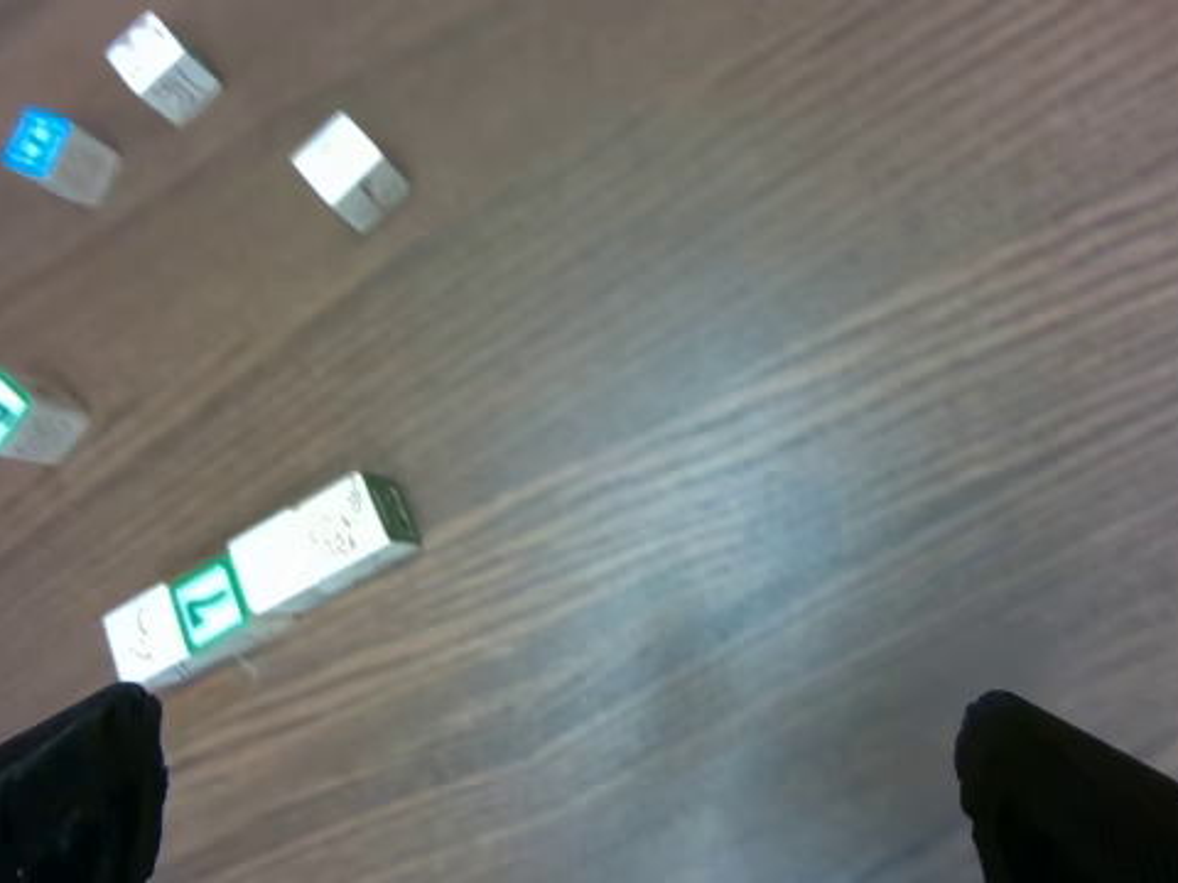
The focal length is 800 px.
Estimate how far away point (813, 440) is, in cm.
28.4
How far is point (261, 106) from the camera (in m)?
0.375
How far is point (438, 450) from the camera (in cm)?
31.8
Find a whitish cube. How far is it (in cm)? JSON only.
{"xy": [175, 84], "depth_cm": 36.3}
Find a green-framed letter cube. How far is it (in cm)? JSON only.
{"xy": [23, 418], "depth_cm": 33.4}
